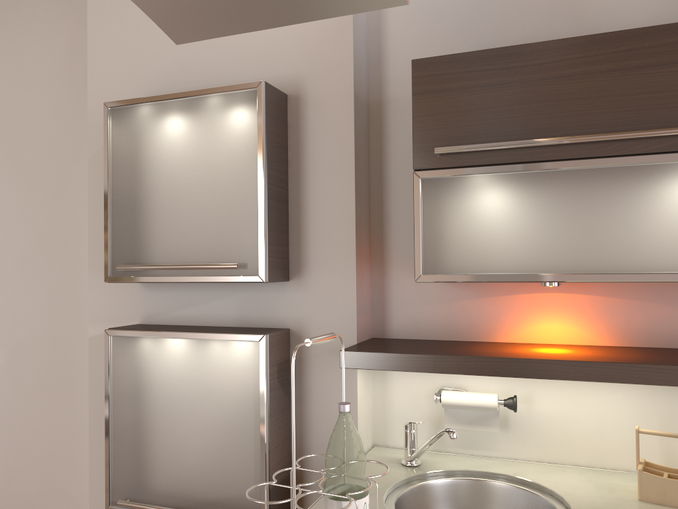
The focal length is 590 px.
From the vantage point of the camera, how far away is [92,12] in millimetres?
2182

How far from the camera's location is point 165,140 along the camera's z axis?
1863 mm

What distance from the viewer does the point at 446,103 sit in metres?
1.54

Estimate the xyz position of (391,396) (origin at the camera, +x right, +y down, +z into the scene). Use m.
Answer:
(0.17, 0.46, 1.90)

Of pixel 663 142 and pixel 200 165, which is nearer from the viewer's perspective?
pixel 663 142

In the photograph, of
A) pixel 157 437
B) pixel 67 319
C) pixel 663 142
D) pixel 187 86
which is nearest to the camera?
pixel 663 142

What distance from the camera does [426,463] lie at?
68.8 inches

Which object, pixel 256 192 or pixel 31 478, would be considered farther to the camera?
pixel 31 478

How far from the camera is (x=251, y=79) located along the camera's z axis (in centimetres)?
194

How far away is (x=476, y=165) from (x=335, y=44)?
2.12 feet

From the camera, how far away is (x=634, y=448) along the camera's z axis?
165cm

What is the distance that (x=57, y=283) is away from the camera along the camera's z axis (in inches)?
95.4

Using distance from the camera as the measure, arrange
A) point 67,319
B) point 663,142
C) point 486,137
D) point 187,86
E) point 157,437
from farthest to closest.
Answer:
1. point 67,319
2. point 187,86
3. point 157,437
4. point 486,137
5. point 663,142

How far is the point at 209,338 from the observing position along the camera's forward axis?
1.79 metres

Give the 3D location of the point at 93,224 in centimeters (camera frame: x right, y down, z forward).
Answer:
(-90, -11, 217)

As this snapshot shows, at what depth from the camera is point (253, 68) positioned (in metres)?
1.93

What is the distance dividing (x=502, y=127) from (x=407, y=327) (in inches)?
28.0

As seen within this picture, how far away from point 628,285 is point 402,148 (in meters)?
0.79

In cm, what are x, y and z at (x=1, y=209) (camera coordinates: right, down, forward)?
(-146, -20, 254)

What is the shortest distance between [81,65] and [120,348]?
1226 mm

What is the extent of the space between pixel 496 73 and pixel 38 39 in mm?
1988

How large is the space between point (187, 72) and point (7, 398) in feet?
5.28

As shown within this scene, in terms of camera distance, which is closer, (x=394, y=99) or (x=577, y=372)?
(x=577, y=372)
